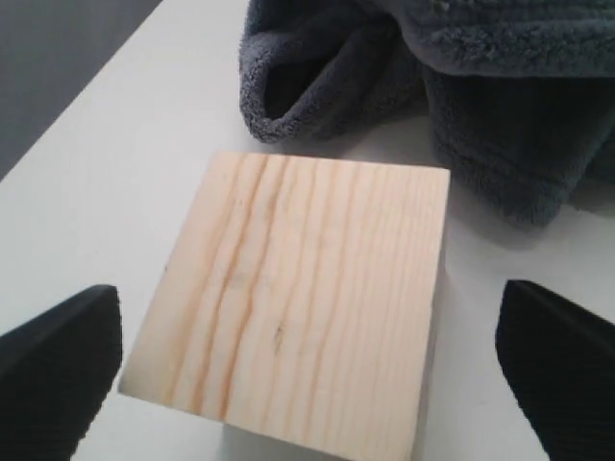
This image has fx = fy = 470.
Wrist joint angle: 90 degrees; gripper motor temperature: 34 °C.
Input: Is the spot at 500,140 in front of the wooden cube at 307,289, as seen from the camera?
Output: no
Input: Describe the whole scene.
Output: A pale wooden block with visible grain sits on a white surface, between two dark gripper fingers at the left and right edges. Behind it lies a crumpled dark-grey fabric that looks like a towel. A grey area shows in the upper left corner.
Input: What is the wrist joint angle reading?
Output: The wrist joint angle is 90 degrees.
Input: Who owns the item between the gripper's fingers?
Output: Can't tell from the photo.
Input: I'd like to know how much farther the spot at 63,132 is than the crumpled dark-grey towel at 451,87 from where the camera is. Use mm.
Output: about 122 millimeters
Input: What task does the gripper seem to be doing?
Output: Picking up or placing a wooden block.
